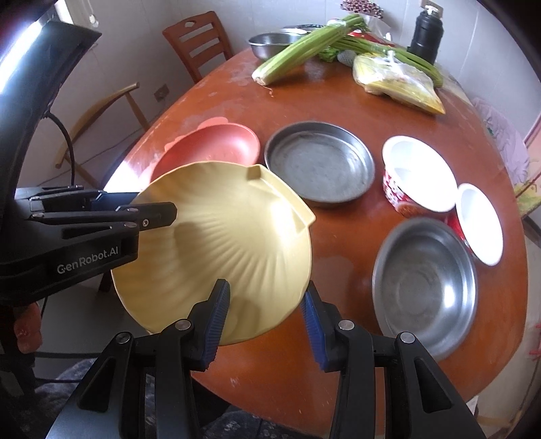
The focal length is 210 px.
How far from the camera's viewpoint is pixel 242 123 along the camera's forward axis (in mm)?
302

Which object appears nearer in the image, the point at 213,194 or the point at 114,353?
the point at 114,353

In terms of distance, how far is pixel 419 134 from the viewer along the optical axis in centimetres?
27.5

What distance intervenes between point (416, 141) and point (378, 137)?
0.082 m

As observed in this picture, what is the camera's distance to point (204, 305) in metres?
0.093

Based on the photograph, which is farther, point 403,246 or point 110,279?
point 110,279

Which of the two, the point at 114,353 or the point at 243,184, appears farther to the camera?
the point at 243,184

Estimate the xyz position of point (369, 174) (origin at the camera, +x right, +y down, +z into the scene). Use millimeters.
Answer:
(126, -70, 229)

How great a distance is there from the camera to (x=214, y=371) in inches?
6.63

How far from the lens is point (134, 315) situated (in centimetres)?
10.6

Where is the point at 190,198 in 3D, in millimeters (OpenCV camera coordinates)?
(-66, -28, 172)

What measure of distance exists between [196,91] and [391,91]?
0.411 metres

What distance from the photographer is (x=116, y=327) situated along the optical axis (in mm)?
817

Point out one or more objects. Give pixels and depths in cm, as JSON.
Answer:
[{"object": "steel bowl", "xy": [423, 283], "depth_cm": 18.0}, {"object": "round steel pan", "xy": [318, 161], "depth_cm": 25.4}, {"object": "yellow shell-shaped plate", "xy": [229, 235], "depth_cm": 15.8}, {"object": "pink eared plate", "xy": [217, 141], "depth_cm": 27.3}]

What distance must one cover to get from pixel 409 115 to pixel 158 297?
0.484 metres

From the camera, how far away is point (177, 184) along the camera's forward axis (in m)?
0.169

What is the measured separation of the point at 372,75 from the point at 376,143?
0.173 metres

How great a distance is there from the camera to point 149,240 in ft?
0.481
